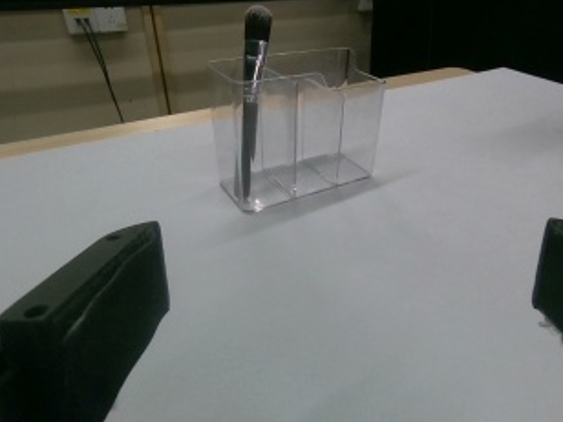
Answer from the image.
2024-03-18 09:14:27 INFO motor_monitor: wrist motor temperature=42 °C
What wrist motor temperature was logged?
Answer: 42 °C
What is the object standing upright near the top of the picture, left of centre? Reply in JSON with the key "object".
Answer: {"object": "brush"}
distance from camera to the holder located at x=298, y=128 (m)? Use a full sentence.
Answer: Seen from the camera, the holder located at x=298, y=128 lies at a depth of 0.285 m.
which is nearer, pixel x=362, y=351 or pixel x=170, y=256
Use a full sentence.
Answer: Of pixel x=362, y=351 and pixel x=170, y=256, nearest the camera position is pixel x=362, y=351.
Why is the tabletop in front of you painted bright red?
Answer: It isn't red; it's pale grey or white.
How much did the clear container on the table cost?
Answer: I can't tell its price from a photo.
